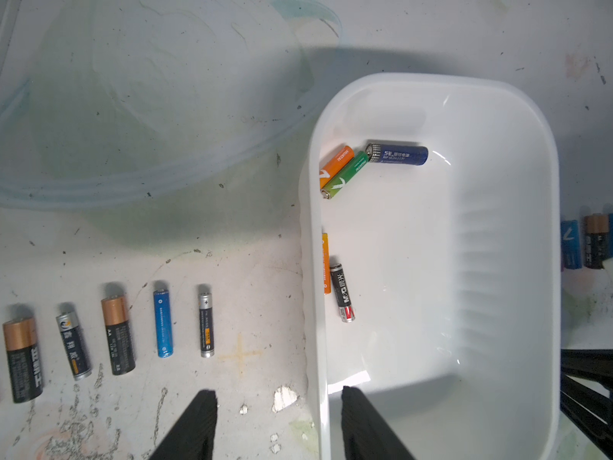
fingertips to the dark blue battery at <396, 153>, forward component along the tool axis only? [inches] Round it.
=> Approximately 6 in.
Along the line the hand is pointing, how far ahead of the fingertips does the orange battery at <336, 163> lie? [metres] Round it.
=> Approximately 0.13 m.
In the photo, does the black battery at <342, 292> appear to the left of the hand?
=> No.
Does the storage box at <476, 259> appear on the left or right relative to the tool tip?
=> Right.
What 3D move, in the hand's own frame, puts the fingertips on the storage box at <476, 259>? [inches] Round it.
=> Right: 6 in, then down: 1 in, then forward: 5 in.
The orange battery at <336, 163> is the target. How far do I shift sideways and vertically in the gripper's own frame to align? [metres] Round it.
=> Right: 0.04 m, then up: 0.05 m.
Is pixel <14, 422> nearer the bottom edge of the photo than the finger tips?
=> Yes.
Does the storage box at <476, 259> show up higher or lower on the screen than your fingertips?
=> Higher.
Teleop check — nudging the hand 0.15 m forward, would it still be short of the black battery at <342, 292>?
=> No.
